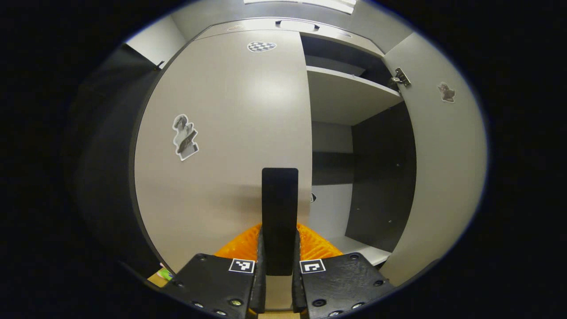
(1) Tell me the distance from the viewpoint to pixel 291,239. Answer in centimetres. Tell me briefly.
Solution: Roughly 10.0 centimeters from the viewpoint.
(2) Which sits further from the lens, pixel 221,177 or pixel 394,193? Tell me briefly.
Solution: That would be pixel 394,193.
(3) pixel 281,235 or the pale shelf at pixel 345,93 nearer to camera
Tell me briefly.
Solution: Pixel 281,235, I think.
